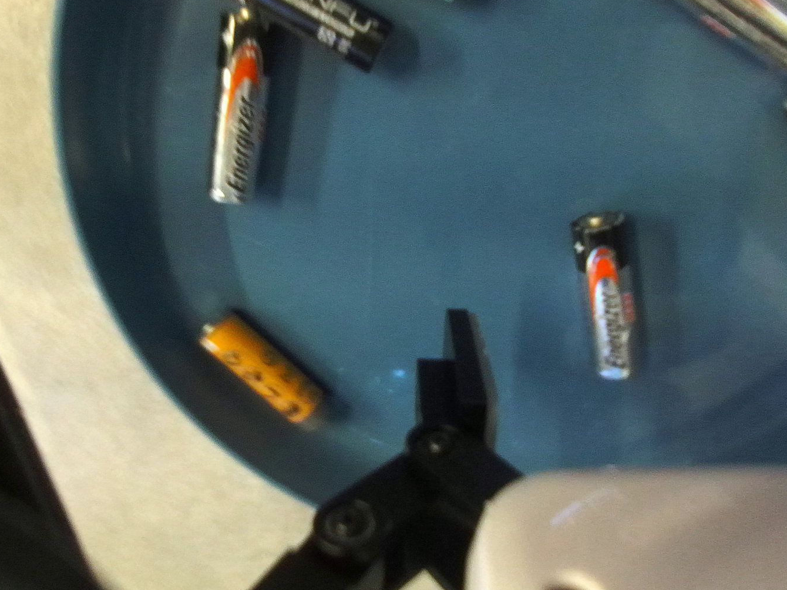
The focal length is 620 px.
Query: In the camera's frame, with x right, y up, z backward, what is the (x, y, z) position of the battery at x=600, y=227 in centimeters?
Result: (6.2, 1.8, -17.0)
